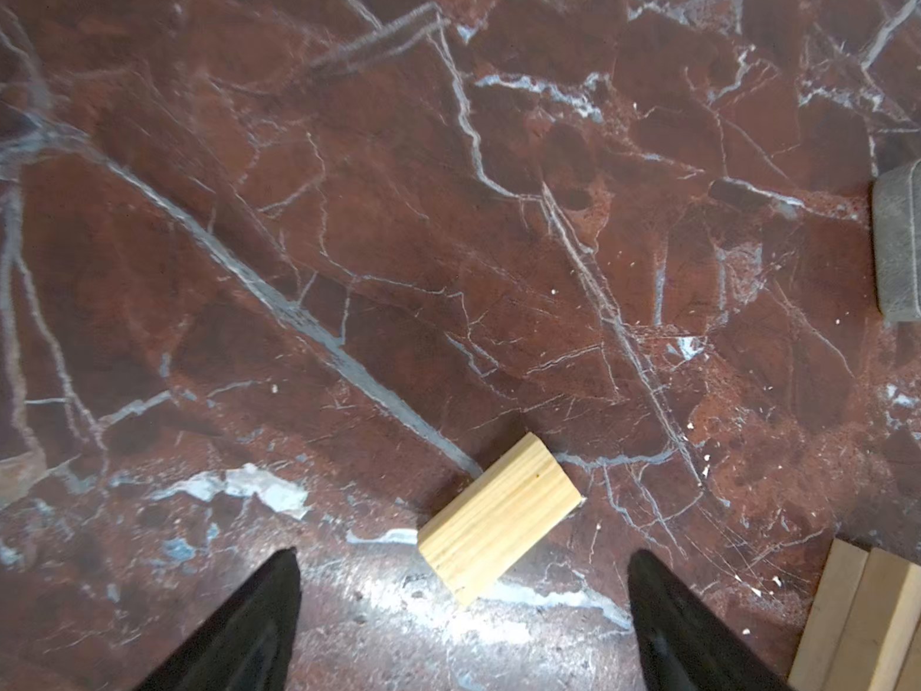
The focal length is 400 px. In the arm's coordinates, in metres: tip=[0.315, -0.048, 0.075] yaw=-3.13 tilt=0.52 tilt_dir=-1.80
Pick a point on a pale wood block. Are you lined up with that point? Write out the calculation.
Pale wood block: pixel (520, 499)
Where the gripper would land: (441, 489)
Offset right in the picture ≈ 0.029 m
Offset up in the picture ≈ 0.000 m
Picture right, in the arm's axes = (cos(yaw), sin(yaw)) = (cos(-3.13), sin(-3.13)) = (-1.000, -0.012)
Picture up, in the arm's axes = (-sin(yaw), cos(yaw)) = (0.012, -1.000)
Move = offset right × picture right + offset up × picture up = 0.029 × (-1.000, -0.012) + 0.000 × (0.012, -1.000) = (-0.029, 0.000) m
Goal = tip + move = (0.315, -0.048) + (-0.029, 0.000) = (0.286, -0.048) m
Length of the move = √((-0.029)² + 0.000²) = 0.029 m
Lined up (within 0.02 m)? 0.029 ≥ 0.02, so no
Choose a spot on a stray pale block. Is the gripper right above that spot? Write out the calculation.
Stray pale block: pixel (893, 590)
Where the gripper would land: (441, 489)
Offset right in the picture ≈ 0.181 m
Offset up in the picture ≈ -0.038 m
Picture right, in the arm's axes = (cos(yaw), sin(yaw)) = (cos(-3.13), sin(-3.13)) = (-1.000, -0.012)
Picture up, in the arm's axes = (-sin(yaw), cos(yaw)) = (0.012, -1.000)
Move = offset right × picture right + offset up × picture up = 0.181 × (-1.000, -0.012) + (-0.038) × (0.012, -1.000) = (-0.181, 0.036) m
Goal = tip + move = (0.315, -0.048) + (-0.181, 0.036) = (0.134, -0.012) m
Length of the move = √((-0.181)² + 0.036²) = 0.185 m
Lined up (within 0.02 m)? 0.185 ≥ 0.02, so no
